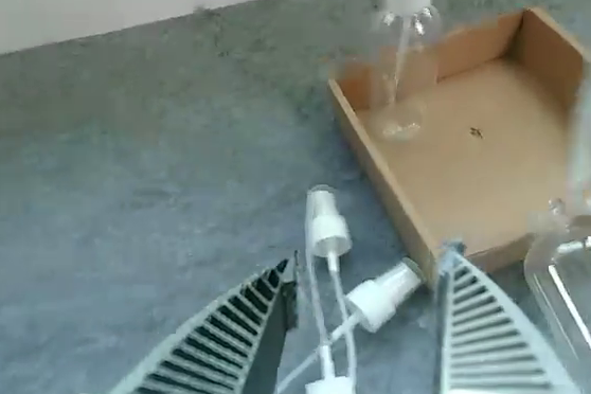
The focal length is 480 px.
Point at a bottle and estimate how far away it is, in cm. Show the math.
Location: (407, 29)
Endpoints: (371, 37), (433, 44)
Size in pixels = sqrt((433 - 371)^2 + (44 - 37)^2) = 62 px
Physical size: about 3.5 cm
Depth = focal length * physical size / size in pixels = 480 * 3.5 / 62 = 27.1 cm
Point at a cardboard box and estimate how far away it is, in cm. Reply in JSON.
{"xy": [484, 166], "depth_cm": 30.7}
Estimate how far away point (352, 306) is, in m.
0.25
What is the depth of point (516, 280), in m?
0.26
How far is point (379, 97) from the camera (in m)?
0.30
